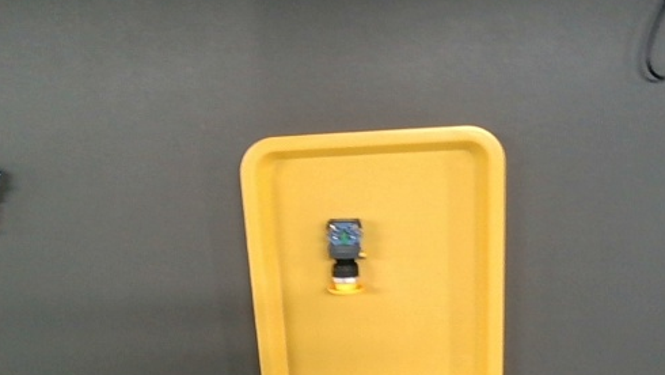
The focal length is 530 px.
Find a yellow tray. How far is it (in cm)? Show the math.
Pixel: (402, 356)
Endpoints: (252, 287), (502, 277)
Span in pixels = √((502 - 252)² + (287 - 277)²) = 250 px
Physical span ≈ 26.4 cm
Depth = focal length × physical span / span in pixels = 530 × 26.4 / 250 = 56.0 cm
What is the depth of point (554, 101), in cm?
52.5
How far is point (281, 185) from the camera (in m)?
0.564
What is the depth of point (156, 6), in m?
0.538
